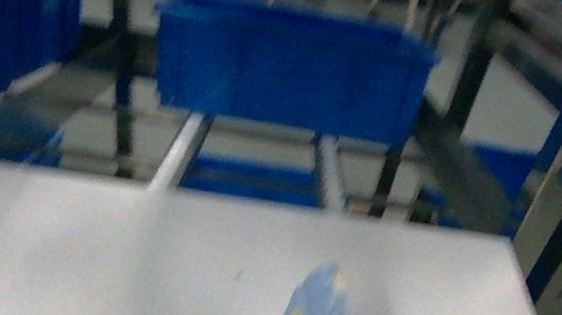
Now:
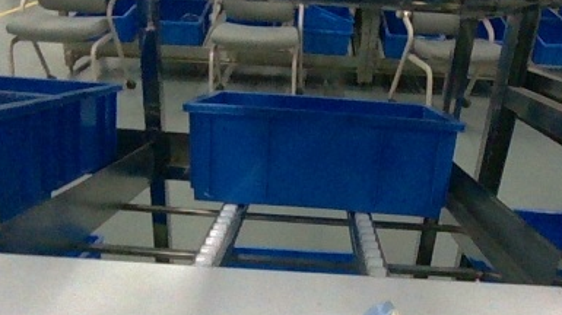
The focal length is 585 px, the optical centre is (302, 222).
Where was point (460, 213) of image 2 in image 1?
[425, 145]
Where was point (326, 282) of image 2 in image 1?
[282, 215]
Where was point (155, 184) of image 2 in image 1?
[120, 81]
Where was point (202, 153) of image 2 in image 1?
[170, 60]
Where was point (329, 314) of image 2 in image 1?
[281, 251]
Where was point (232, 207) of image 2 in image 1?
[198, 118]
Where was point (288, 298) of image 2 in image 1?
[243, 229]
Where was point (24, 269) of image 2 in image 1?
out of view
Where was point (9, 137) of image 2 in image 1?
out of view
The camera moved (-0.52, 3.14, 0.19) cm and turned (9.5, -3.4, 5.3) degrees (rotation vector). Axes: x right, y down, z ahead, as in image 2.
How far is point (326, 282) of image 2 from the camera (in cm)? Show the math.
In image 1: (282, 215)
Lens distortion: small
Corrected for the turn = (282, 215) rotated by (-9.5, 3.4, -5.3) degrees = (321, 313)
Disparity in y = 313 - 282 = 31 px
Pixels from centre = 313 - 222 = 91 px
Depth = (focal length * move down - pixels from centre * move ahead) / disparity = (585 * 3.14 - 91 * 0.19) / 31 = (1836.9 - 17.29) / 31 = 1819.61 / 31 = 58.7 cm
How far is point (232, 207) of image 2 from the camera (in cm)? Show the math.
In image 1: (198, 118)
Lens distortion: small
Corrected for the turn = (198, 118) rotated by (-9.5, 3.4, -5.3) degrees = (230, 225)
Disparity in y = 225 - 207 = 18 px
Pixels from centre = 225 - 222 = 3 px
Depth = (focal length * move down - pixels from centre * move ahead) / disparity = (585 * 3.14 - 3 * 0.19) / 18 = (1836.9 - 0.57) / 18 = 1836.33 / 18 = 102.0 cm
